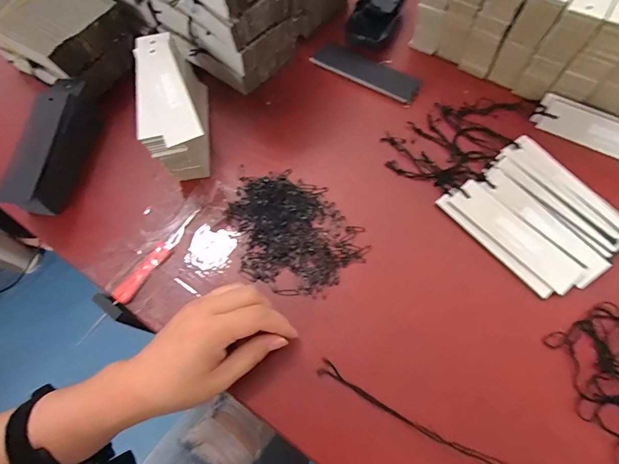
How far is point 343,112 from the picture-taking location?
0.446 metres

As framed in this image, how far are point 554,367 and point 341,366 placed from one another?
0.572ft

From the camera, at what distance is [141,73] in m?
0.367

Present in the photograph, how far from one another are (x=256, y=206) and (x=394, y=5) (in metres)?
0.312

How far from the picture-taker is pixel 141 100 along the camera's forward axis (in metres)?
0.357

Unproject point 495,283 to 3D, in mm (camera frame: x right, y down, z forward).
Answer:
(168, 46, 360)

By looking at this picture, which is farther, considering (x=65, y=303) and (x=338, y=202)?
(x=65, y=303)

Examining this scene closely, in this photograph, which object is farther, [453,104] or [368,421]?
[453,104]

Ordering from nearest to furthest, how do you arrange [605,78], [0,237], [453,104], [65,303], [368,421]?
[368,421]
[605,78]
[453,104]
[0,237]
[65,303]

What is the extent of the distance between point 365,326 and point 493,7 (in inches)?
13.44

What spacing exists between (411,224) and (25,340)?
1.297 metres

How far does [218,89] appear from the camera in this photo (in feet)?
1.628

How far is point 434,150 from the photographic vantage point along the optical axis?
424 mm

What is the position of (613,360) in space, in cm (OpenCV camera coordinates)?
(24.4, 10.3, 32.1)

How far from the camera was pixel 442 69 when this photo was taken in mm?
485

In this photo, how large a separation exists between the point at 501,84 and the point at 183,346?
43.5 cm

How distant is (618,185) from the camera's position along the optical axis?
1.327ft

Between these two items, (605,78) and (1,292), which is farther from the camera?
(1,292)

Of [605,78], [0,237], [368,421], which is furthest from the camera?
[0,237]

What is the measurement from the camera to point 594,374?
32.1 centimetres

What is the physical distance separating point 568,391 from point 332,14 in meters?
0.486

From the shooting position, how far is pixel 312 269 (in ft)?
1.203

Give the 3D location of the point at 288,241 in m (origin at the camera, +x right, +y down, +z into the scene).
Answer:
(-0.020, 0.009, 0.378)
